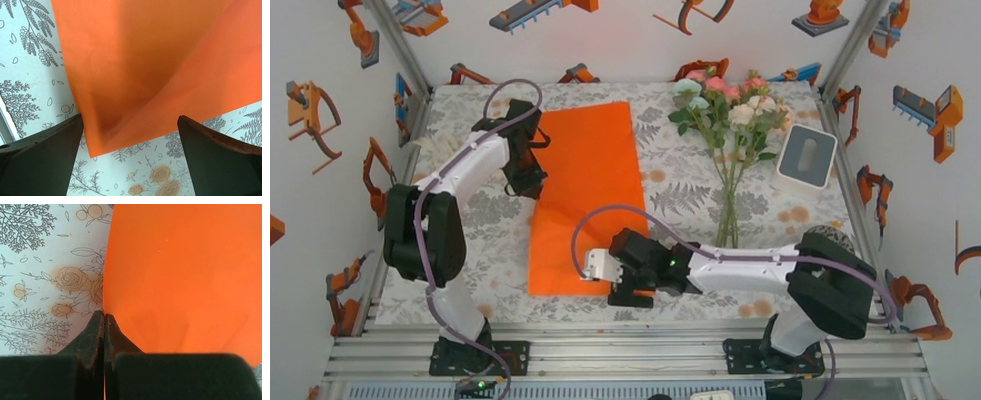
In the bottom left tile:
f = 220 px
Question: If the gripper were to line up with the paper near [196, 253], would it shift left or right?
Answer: right

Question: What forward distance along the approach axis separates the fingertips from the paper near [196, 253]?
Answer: 38 mm

